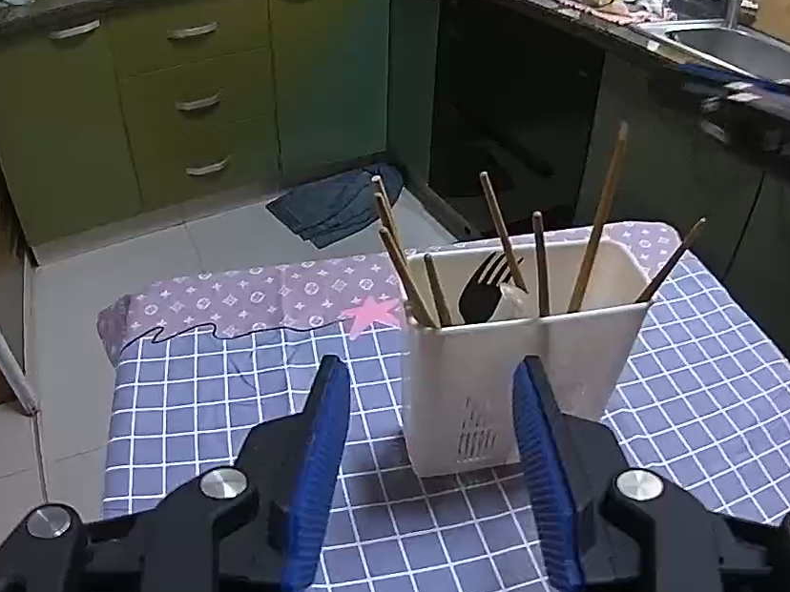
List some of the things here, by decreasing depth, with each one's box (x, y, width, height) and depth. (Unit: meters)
1. black fork: [458, 251, 56, 73]; 0.367 m
2. white utensil holder: [403, 236, 247, 242]; 0.323 m

